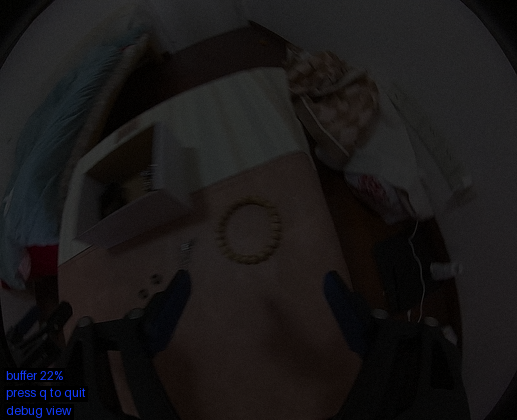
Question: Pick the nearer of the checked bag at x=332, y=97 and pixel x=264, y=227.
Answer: Pixel x=264, y=227 sits closer.

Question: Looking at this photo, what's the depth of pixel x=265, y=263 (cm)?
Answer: Roughly 20.7 cm from the viewpoint.

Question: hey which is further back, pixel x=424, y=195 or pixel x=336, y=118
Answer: That would be pixel x=336, y=118.

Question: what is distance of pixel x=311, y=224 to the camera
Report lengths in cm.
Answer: About 21.0 cm.

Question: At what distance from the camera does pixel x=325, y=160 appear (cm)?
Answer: Its depth is about 63.7 cm.

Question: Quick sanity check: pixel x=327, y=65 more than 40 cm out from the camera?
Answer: yes

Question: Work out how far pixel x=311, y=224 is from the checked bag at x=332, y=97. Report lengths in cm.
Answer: My estimate is 60.0 cm.

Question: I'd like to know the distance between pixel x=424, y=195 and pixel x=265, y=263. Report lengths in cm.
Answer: Estimated: 51.8 cm.

